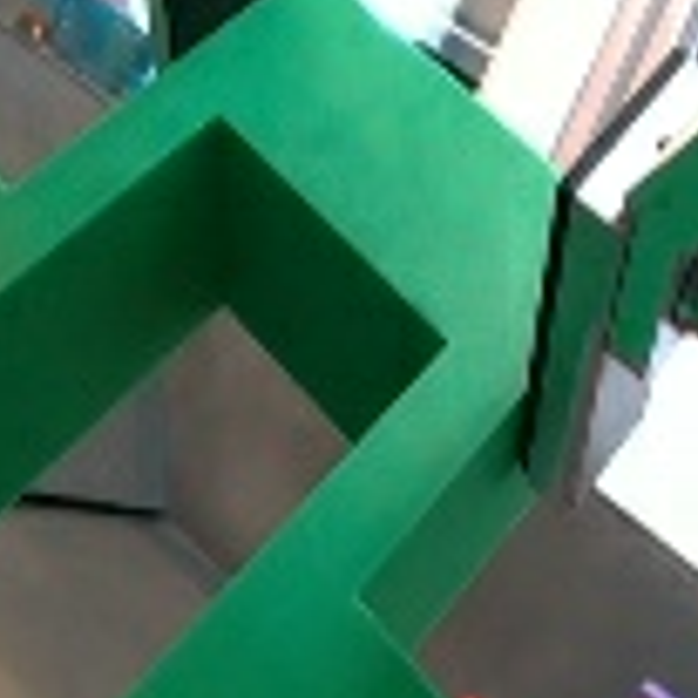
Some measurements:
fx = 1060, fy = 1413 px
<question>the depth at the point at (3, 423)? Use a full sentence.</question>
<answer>From the lens, the point at (3, 423) is about 196 millimetres away.</answer>
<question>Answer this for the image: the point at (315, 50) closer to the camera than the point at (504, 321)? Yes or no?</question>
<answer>no</answer>
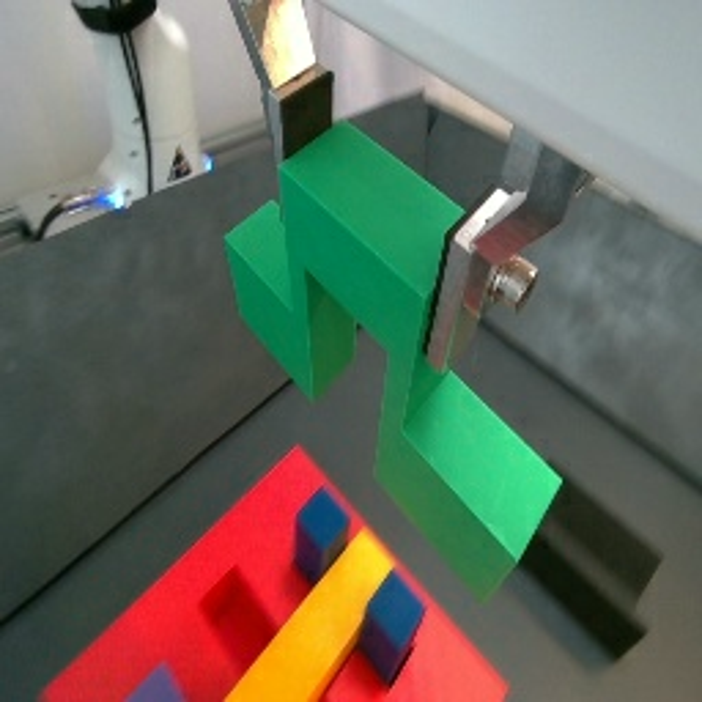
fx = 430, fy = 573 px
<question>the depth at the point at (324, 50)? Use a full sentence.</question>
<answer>From the lens, the point at (324, 50) is about 976 millimetres away.</answer>
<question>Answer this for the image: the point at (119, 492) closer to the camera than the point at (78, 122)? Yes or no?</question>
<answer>yes</answer>
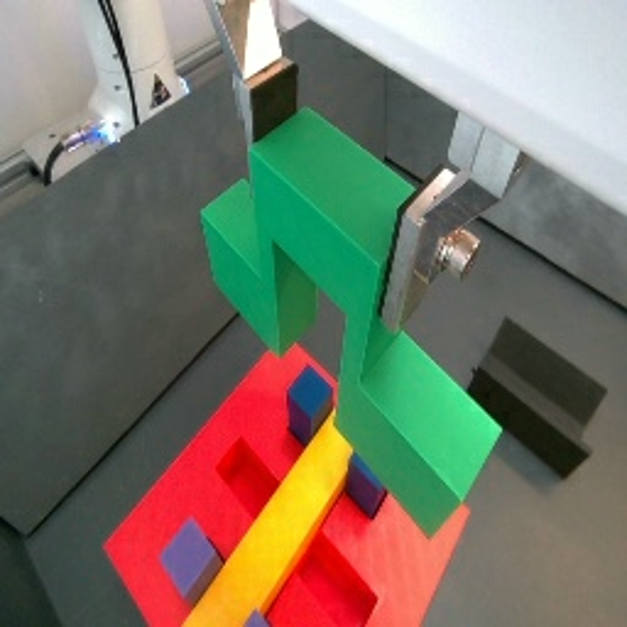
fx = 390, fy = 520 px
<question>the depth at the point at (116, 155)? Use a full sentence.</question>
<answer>From the lens, the point at (116, 155) is about 426 millimetres away.</answer>
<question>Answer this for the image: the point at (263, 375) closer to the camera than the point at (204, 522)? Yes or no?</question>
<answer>no</answer>
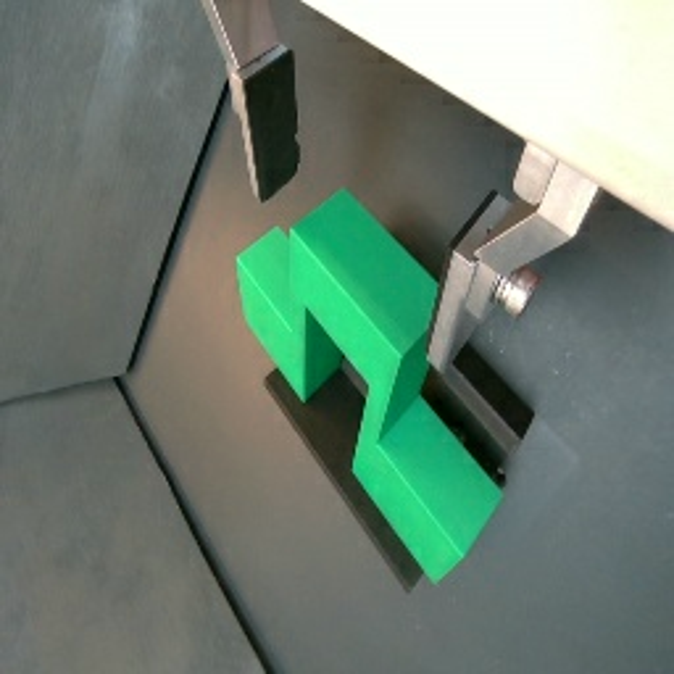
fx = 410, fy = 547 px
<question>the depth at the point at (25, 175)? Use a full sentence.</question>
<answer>From the lens, the point at (25, 175) is about 309 millimetres away.</answer>
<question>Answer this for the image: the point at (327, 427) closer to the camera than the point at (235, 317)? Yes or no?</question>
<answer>yes</answer>
